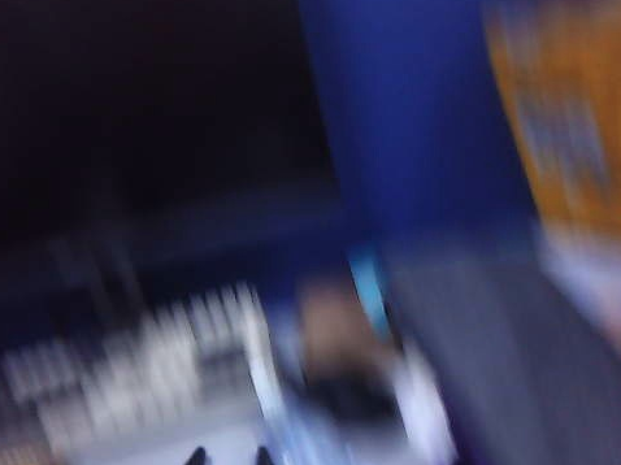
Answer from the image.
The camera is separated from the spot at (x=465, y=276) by 21.1 inches.
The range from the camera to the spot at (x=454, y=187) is 29.7 inches.
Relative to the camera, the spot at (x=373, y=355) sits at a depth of 24.8 inches.
